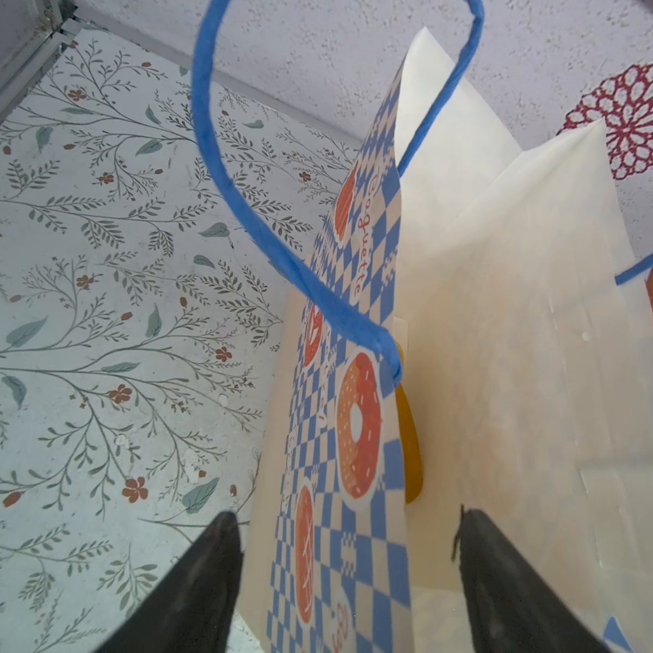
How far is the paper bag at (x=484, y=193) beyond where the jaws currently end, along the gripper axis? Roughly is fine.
20 centimeters
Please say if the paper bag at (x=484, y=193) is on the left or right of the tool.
right
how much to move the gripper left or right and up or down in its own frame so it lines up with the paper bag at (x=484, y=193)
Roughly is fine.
right 9 centimeters, then up 5 centimeters
